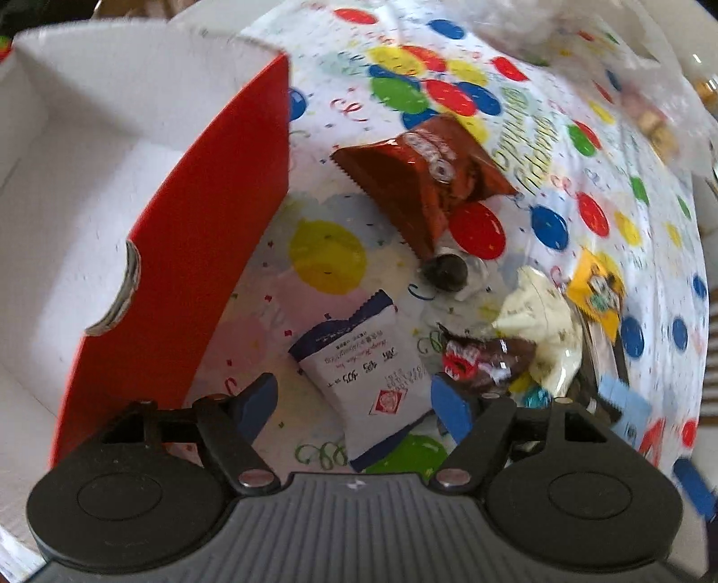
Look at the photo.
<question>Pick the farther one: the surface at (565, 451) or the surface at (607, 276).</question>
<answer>The surface at (607, 276)</answer>
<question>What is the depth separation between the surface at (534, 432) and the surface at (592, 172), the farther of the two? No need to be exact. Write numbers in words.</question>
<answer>One hundred ninety-one millimetres</answer>
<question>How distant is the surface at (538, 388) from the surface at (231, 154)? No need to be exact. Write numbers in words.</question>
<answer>Two hundred seventeen millimetres</answer>
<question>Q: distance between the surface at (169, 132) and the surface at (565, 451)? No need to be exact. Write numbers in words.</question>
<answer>Two hundred fifty-four millimetres</answer>
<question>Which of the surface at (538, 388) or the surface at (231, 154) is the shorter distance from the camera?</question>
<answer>The surface at (231, 154)</answer>
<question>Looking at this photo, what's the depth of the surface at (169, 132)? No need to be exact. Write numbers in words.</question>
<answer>One hundred seventy-nine millimetres</answer>
